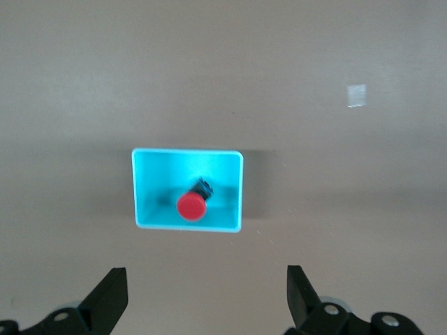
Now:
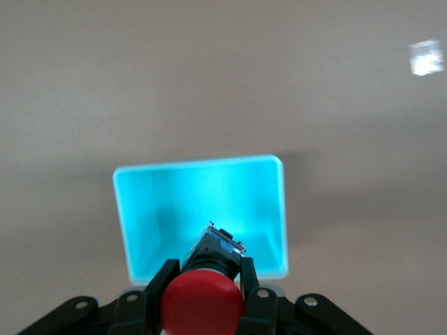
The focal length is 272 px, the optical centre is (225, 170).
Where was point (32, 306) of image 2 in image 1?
[60, 242]
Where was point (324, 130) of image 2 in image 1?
[282, 137]
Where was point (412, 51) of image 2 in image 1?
[348, 89]
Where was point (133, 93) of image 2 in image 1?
[149, 97]
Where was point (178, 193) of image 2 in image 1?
[174, 171]
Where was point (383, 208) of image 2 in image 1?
[319, 198]
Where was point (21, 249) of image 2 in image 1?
[56, 200]
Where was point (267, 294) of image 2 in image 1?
on the gripper
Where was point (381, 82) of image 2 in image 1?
[325, 108]
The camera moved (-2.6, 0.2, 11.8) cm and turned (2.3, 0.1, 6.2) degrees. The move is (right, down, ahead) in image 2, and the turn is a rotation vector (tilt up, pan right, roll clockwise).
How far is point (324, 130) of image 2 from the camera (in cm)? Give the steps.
Match in image 1: (282, 137)
Lens distortion: small
Corrected for the turn = (282, 137) rotated by (-2.3, -0.1, -6.2) degrees = (278, 142)
Parallax in x = 278 - 324 = -46 px
Pixels from centre = 278 - 225 = 53 px
Depth = (focal length * move right - pixels from centre * move ahead) / parallax = (272 * (-2.6) - 53 * 11.8) / (-46) = (-707.2 - 625.4) / (-46) = -1332.6 / (-46) = 29.0 cm
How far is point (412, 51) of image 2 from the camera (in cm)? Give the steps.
Match in image 1: (348, 89)
Lens distortion: small
Corrected for the turn = (348, 89) rotated by (-2.3, -0.1, -6.2) degrees = (337, 88)
Parallax in x = 337 - 412 = -75 px
Pixels from centre = 337 - 225 = 112 px
Depth = (focal length * move right - pixels from centre * move ahead) / parallax = (272 * (-2.6) - 112 * 11.8) / (-75) = (-707.2 - 1321.6) / (-75) = -2028.8 / (-75) = 27.1 cm
